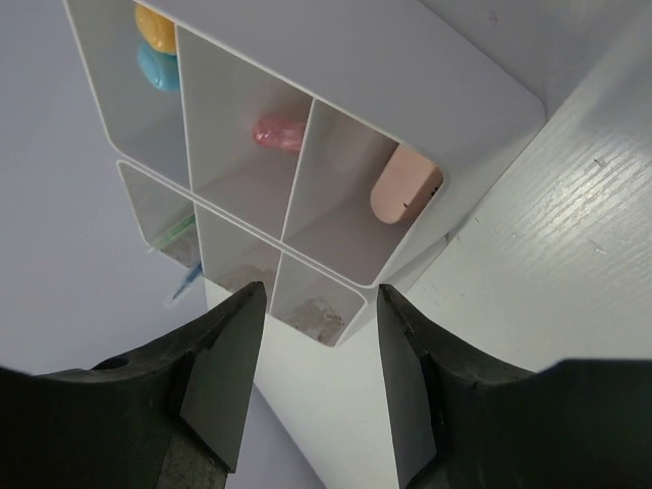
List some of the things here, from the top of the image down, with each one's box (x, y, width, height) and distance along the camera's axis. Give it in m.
white compartment organizer: [66, 0, 478, 345]; 0.204 m
yellow round object: [135, 4, 41, 51]; 0.144 m
blue round object: [138, 43, 41, 49]; 0.160 m
pink plastic object: [253, 116, 53, 37]; 0.203 m
pink eraser: [371, 145, 72, 79]; 0.181 m
blue pen: [166, 262, 37, 45]; 0.286 m

